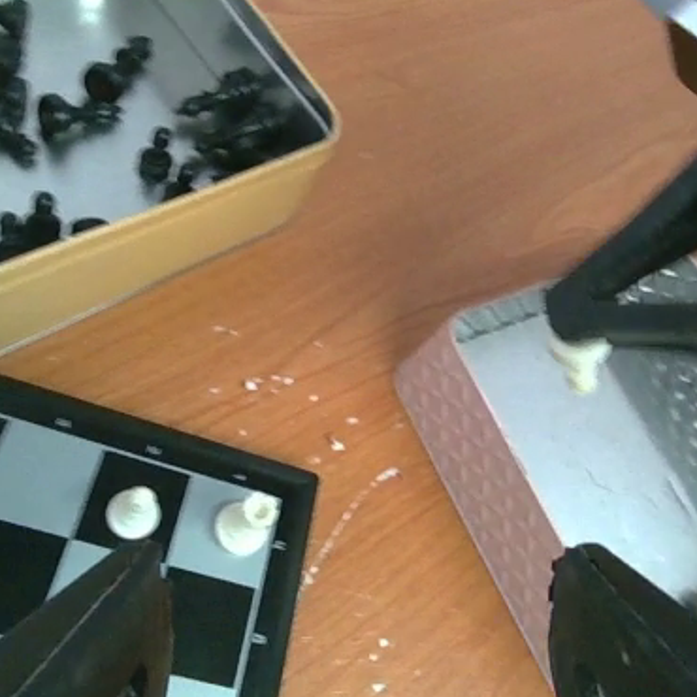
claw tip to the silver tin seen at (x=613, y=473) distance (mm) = 288
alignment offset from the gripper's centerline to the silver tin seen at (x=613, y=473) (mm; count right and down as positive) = [121, 141]
